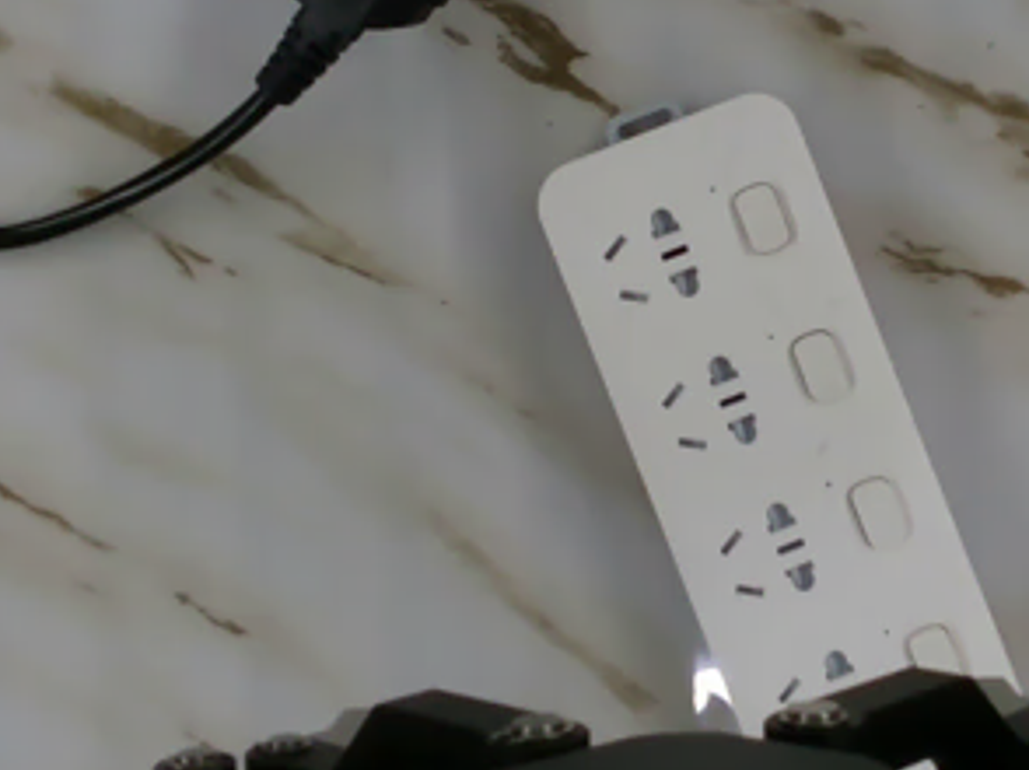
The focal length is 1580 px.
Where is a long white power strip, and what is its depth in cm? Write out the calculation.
Position in the image: (691, 218)
Edge pixels: (645, 477), (896, 379)
Apparent size = sqrt((896 - 645)**2 + (477 - 379)**2) = 269 px
Real size ~ 7.1 cm
Distance = focal length * real size / apparent size = 1580 * 7.1 / 269 = 41.7 cm
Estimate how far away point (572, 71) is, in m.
0.442
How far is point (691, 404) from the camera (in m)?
0.416
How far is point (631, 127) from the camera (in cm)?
44.2
